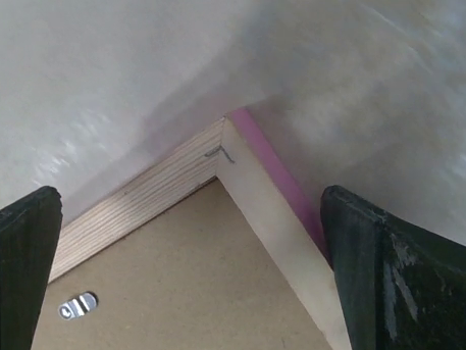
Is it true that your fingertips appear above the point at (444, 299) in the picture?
yes
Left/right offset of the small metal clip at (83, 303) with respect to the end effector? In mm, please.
47 millimeters left
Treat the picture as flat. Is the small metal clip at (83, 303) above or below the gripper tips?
below
